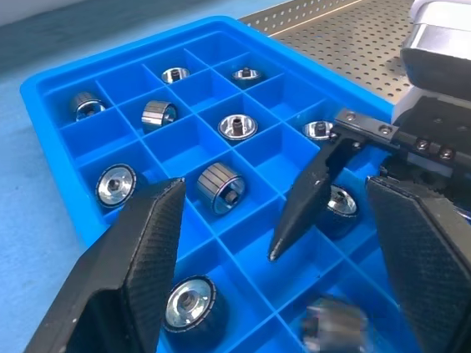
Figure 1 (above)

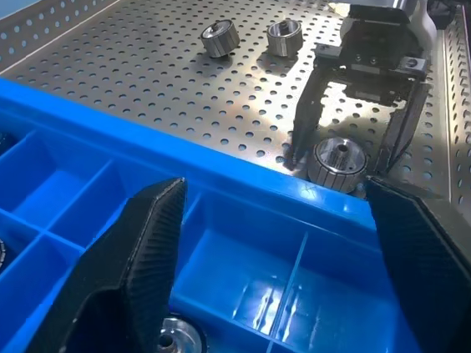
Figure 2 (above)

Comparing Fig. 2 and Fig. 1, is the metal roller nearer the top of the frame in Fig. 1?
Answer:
no
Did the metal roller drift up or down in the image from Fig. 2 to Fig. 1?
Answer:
down
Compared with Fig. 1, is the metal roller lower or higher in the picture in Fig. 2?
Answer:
higher
